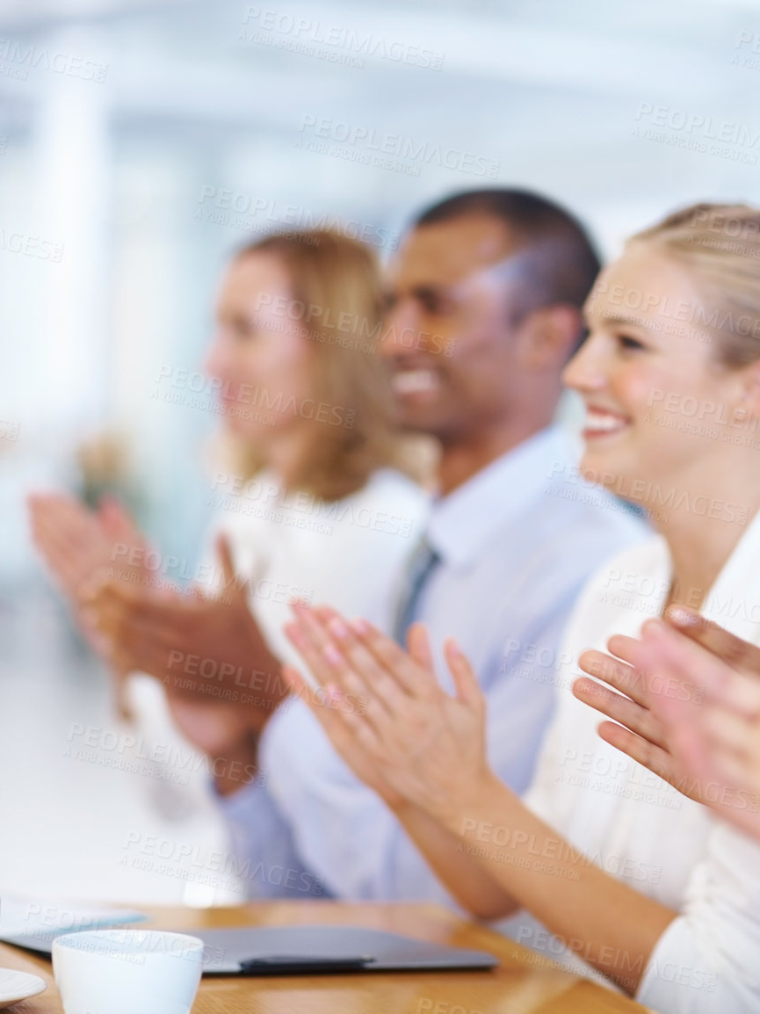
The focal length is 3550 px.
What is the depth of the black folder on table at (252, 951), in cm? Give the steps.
Edge pixels: (21, 948), (483, 951)
Actual size ~ 23.4 cm
Apparent size = sqrt((483 - 21)**2 + (951 - 948)**2) = 462 px
Depth = focal length * actual size / apparent size = 3550 * 23.4 / 462 = 179.8 cm
